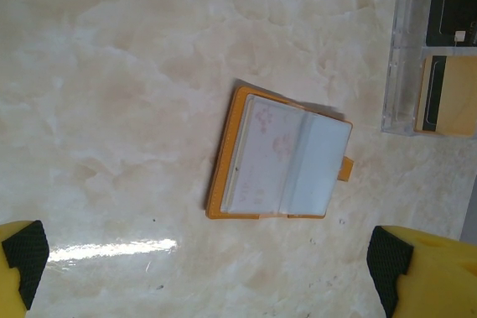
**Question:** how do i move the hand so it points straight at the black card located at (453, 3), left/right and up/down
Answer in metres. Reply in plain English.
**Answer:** Aiming the tool tip at the black card located at (453, 3) without moving forward requires 0.262 m right and 0.030 m up.

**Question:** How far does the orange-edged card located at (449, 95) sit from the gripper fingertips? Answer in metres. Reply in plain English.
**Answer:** The gap between the jaw tips and the orange-edged card located at (449, 95) is about 0.386 m.

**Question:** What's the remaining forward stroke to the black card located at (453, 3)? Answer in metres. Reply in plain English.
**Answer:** The forward distance from the fingertips along the gripper's axis to the black card located at (453, 3) is 0.299 m.

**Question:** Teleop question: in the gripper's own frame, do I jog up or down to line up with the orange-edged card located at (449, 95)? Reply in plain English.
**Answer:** In the tool frame, the vertical direction toward the orange-edged card located at (449, 95) is down.

